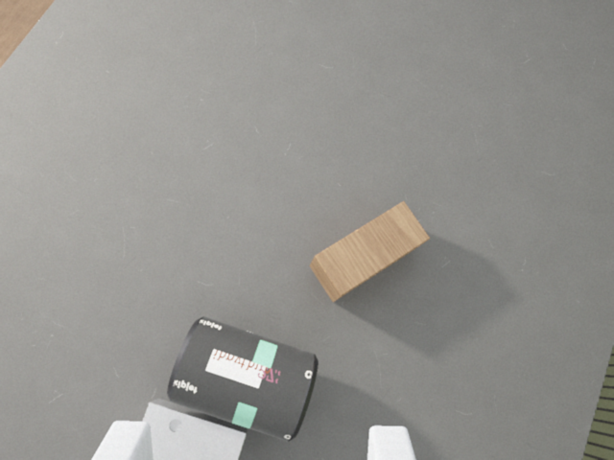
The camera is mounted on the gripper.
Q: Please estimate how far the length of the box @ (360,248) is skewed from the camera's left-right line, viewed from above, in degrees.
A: 33
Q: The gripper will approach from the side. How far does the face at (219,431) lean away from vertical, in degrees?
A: 89
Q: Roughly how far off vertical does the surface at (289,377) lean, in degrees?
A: 70
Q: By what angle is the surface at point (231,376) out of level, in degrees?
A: 1
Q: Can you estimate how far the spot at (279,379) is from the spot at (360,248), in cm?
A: 14
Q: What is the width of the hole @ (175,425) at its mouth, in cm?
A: 1
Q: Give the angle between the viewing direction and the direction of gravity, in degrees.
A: 16
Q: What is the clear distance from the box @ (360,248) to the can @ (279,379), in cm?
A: 5
